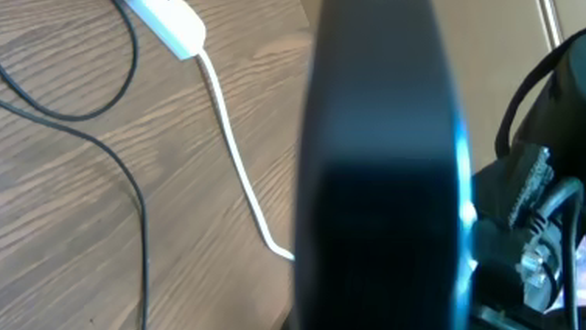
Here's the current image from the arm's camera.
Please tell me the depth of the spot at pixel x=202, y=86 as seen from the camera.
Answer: Roughly 69.8 centimetres from the viewpoint.
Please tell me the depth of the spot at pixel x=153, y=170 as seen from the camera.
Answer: Roughly 59.5 centimetres from the viewpoint.
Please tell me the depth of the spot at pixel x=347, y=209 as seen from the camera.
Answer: Roughly 4.7 centimetres from the viewpoint.
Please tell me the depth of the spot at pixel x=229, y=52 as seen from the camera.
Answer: Roughly 76.3 centimetres from the viewpoint.
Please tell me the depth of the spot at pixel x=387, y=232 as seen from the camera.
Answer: Roughly 4.7 centimetres from the viewpoint.
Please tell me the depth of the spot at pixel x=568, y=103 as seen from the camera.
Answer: Roughly 18.9 centimetres from the viewpoint.
